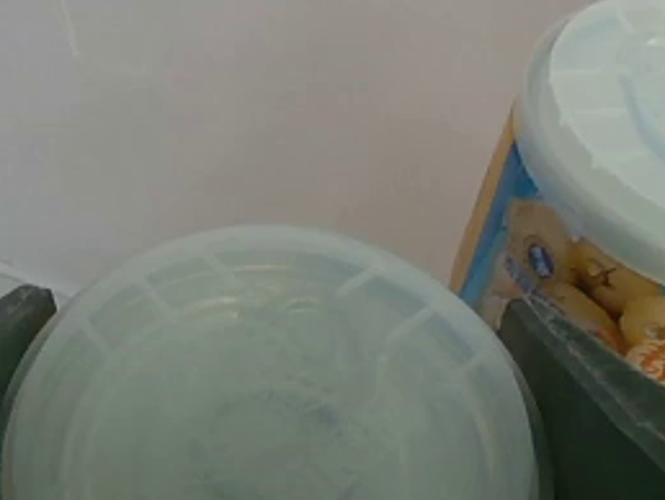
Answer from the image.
> In this picture, how far from the camera is the pale lid near (266,472) (m)? Leave out the unit.
0.115
> Which sits closer to the camera, pixel (591,88) or pixel (452,222), in this frame?
pixel (591,88)
> closer to camera: pixel (545,328) or pixel (73,173)?
pixel (545,328)
> Could you estimate how far pixel (328,96) is from the camera (m)? Leave out the unit.
0.504
> Measure the straight-line distance from pixel (545,328) to the pale lid near (266,472). (in m) Leave out the unit.
0.039
> Looking at this photo, what's the depth of pixel (467,88) (m)? Leave out the unit.
0.474
